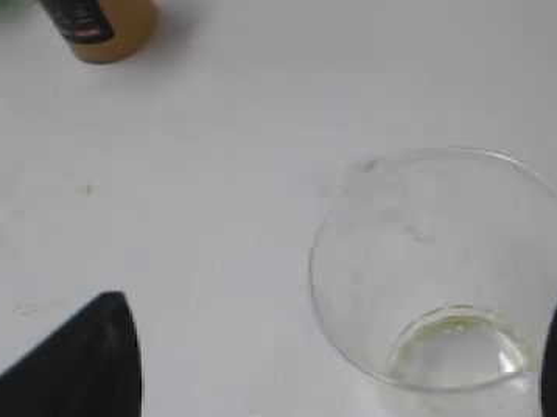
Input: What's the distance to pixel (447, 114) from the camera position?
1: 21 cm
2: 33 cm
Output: 2
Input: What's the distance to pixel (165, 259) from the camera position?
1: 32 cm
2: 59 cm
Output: 1
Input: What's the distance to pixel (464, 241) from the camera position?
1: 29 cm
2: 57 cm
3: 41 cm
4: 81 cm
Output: 1
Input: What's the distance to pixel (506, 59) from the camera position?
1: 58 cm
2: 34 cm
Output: 2
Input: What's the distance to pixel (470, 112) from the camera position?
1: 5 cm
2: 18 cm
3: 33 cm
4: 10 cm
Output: 3
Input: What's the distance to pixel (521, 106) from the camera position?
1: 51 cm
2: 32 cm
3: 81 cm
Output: 2
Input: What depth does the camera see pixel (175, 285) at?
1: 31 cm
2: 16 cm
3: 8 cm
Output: 1
